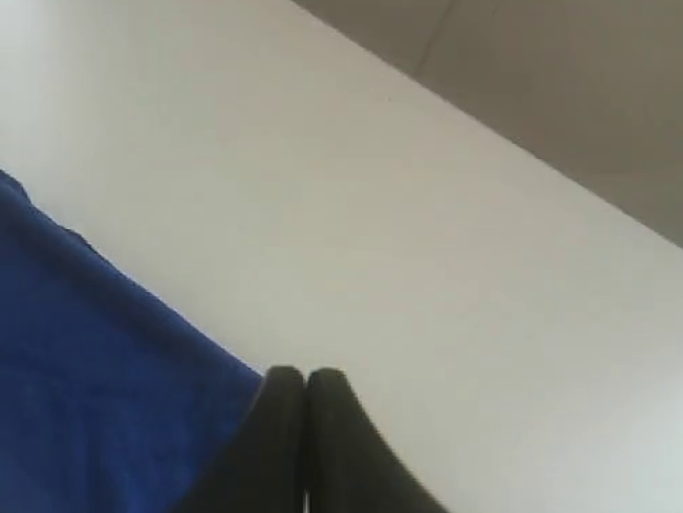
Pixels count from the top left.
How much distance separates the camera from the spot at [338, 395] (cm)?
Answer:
10
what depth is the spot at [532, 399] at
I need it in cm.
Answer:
51
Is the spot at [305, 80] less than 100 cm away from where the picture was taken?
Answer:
yes
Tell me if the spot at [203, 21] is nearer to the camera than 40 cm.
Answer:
no
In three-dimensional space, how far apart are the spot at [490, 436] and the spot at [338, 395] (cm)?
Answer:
40
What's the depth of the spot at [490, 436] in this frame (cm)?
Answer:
48
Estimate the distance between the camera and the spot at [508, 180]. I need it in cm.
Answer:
63
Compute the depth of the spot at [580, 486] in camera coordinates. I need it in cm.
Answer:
48
